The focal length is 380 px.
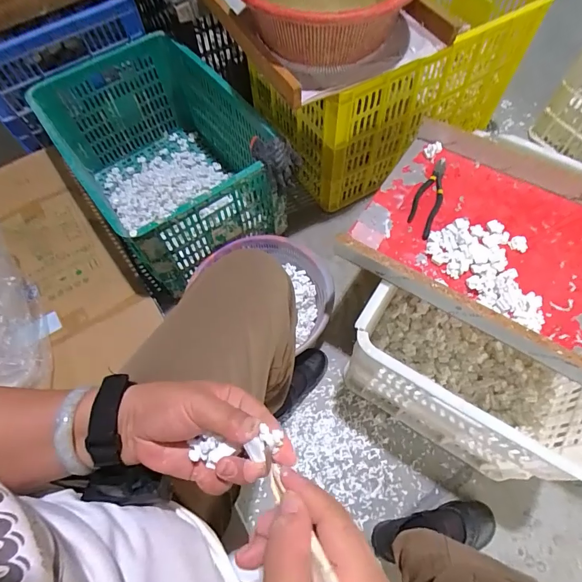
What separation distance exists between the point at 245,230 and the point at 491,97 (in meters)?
0.822

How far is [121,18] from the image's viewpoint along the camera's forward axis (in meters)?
0.959

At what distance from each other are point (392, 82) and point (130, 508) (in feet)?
2.921

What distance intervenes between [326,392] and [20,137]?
3.484ft

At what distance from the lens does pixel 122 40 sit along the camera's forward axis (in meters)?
1.006

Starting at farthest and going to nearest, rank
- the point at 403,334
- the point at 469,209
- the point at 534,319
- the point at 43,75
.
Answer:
the point at 43,75, the point at 403,334, the point at 469,209, the point at 534,319

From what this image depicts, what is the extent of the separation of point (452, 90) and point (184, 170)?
0.778 metres

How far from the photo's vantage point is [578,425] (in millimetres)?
655

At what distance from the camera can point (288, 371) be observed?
634 millimetres

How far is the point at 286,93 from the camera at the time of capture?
736 mm

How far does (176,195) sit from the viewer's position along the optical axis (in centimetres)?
107.1

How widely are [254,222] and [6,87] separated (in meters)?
0.714

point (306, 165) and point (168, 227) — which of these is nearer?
point (168, 227)

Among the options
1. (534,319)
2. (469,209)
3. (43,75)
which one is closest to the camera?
(534,319)

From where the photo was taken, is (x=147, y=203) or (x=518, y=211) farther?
(x=147, y=203)

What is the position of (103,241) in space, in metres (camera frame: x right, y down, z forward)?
(-0.490, -0.131, 0.992)

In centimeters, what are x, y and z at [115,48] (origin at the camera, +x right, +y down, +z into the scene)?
(-47.3, -65.1, 102.0)

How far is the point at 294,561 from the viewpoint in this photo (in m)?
0.195

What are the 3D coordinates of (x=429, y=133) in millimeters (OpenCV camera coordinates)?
(293, -334, 806)

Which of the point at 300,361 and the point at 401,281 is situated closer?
the point at 401,281

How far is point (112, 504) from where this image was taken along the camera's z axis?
316 mm

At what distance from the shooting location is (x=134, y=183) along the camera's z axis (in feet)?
3.766

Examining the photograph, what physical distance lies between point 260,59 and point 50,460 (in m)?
0.739
